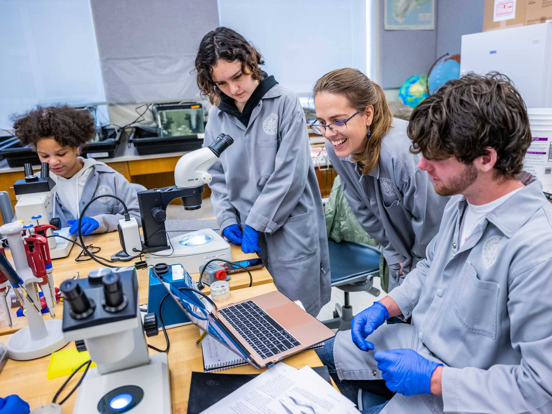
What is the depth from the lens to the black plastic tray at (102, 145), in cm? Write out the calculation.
Opposite edges: (81, 155), (123, 129)
Physical size across the line of sight ~ 37.1 cm
Size in pixels = sqrt((123 - 81)**2 + (155 - 129)**2) = 49 px
Focal length ~ 390 px
Depth = focal length * physical size / size in pixels = 390 * 37.1 / 49 = 295.3 cm
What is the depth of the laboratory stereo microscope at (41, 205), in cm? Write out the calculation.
Opposite edges: (25, 163), (58, 258)
Physical size across the line of sight ~ 37.7 cm
Size in pixels = sqrt((58 - 25)**2 + (258 - 163)**2) = 101 px
Depth = focal length * physical size / size in pixels = 390 * 37.7 / 101 = 145.6 cm
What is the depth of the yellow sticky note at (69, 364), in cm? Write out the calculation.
Opposite edges: (48, 368), (90, 358)
Physical size across the line of sight ~ 10.2 cm
Size in pixels = sqrt((90 - 48)**2 + (368 - 358)**2) = 43 px
Depth = focal length * physical size / size in pixels = 390 * 10.2 / 43 = 92.5 cm
